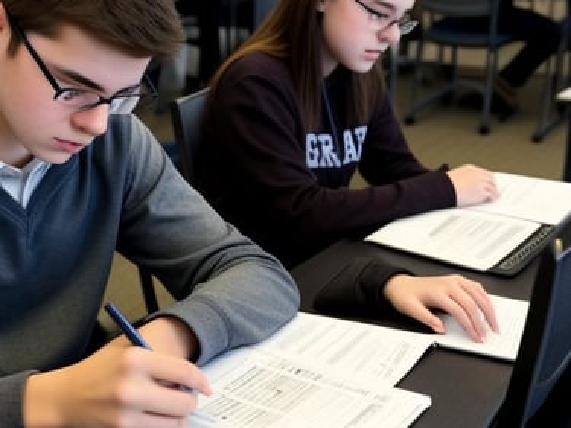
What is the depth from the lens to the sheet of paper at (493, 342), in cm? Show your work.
Edge pixels: (440, 315), (523, 334)
Real size across the line of sight ≈ 10.7 cm
Size in pixels = √((523 − 440)² + (334 − 315)²) = 85 px
Focal length ≈ 810 px
Depth = focal length × real size / size in pixels = 810 × 10.7 / 85 = 102.0 cm
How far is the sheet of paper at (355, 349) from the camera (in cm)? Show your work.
Edge pixels: (257, 348), (433, 338)
Real size across the line of sight ≈ 21.7 cm
Size in pixels = √((433 − 257)² + (348 − 338)²) = 176 px
Depth = focal length × real size / size in pixels = 810 × 21.7 / 176 = 99.9 cm
